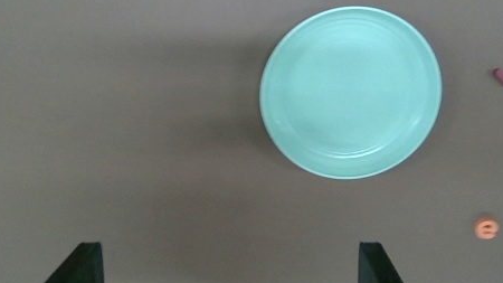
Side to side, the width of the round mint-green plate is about 19.7 cm.
